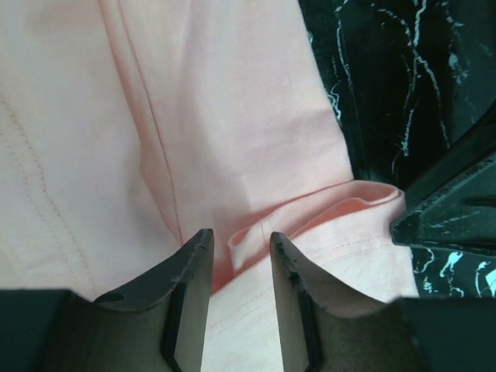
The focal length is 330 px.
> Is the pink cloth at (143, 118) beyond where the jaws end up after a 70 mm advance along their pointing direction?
No
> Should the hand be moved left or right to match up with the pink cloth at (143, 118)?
Left
